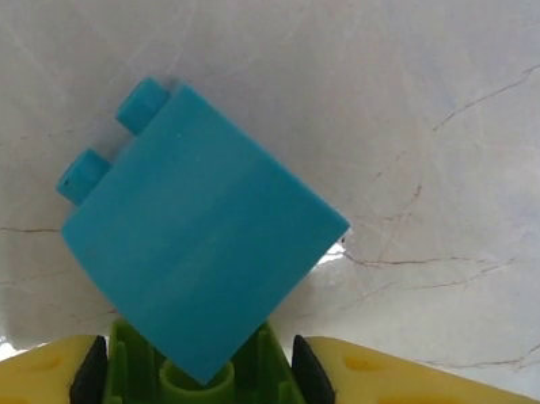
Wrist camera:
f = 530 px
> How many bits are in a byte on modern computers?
Eight bits
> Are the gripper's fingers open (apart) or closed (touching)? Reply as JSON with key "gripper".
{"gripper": "open"}
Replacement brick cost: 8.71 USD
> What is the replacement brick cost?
The replacement brick cost is 8.71 USD.
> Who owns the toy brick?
I can't tell from the photo who owns it.
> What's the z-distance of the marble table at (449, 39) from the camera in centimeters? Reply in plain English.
The depth is 10.6 cm.
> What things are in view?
A blue toy brick, a green plastic piece, and yellow gripper fingers with black tips are in view over a pale, veined surface.
